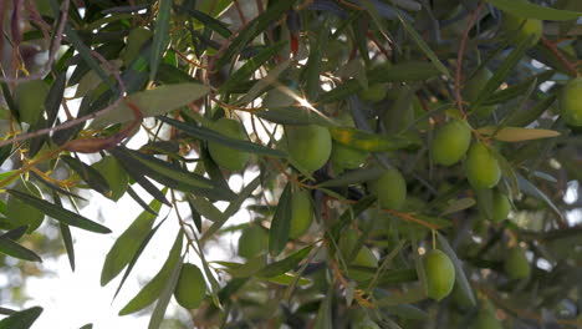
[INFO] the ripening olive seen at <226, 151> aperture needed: 16 millimeters
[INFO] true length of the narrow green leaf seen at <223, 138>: 51 millimeters
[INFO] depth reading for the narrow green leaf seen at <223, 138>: 462 millimeters
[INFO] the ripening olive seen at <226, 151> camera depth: 490 millimeters
